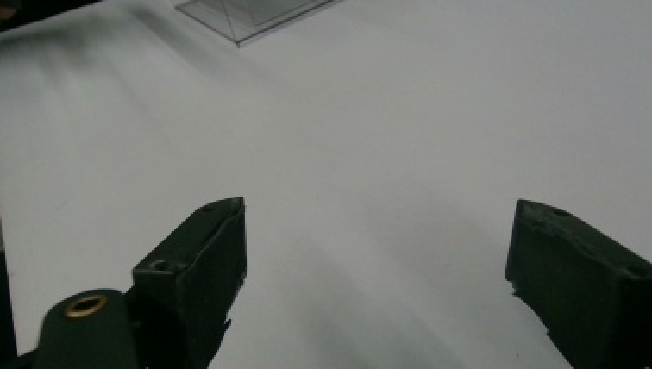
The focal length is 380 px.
Q1. Along the viewing direction, how far away is the case at pixel [259, 6], in mm? Leave out the unit.
A1. 366

Q2. Who's farther from the camera here, the spot at [68, 180] or the spot at [507, 162]?
A2. spot at [68, 180]

Q3. Is the spot at [582, 254] farther from the camera than the spot at [394, 40]? Reply YES or NO.
A3. NO

Q4. Of the spot at [388, 154] and the spot at [95, 162], which has the smaller depth?
A4. spot at [388, 154]

Q5. Tell me the distance from the viewpoint to the spot at [368, 109]. Use mm. Leave out the unit.
A5. 231

